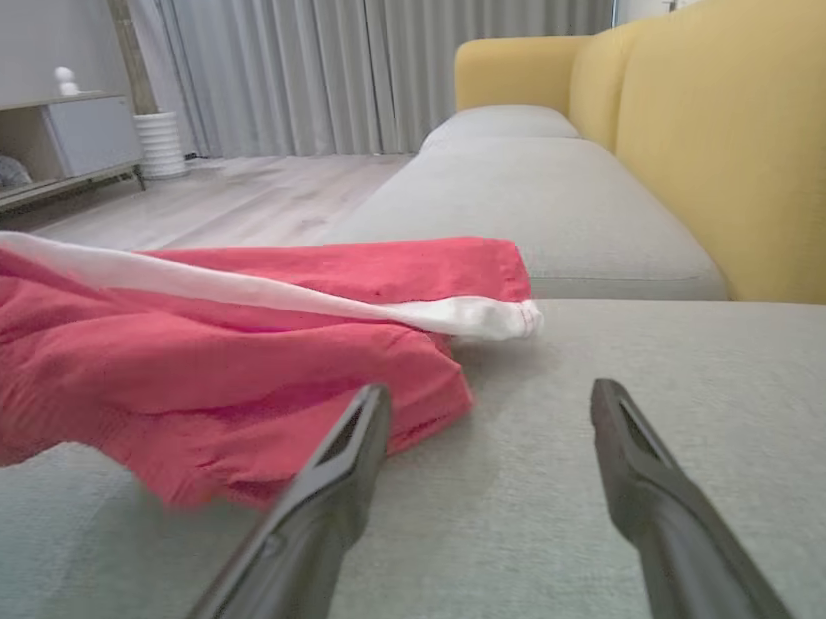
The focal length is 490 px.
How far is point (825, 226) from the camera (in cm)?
50.4
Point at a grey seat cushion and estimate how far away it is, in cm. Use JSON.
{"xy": [534, 191], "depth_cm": 80.3}
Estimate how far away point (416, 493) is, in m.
0.22
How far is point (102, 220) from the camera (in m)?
2.13
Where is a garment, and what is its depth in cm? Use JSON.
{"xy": [183, 359], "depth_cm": 16.1}
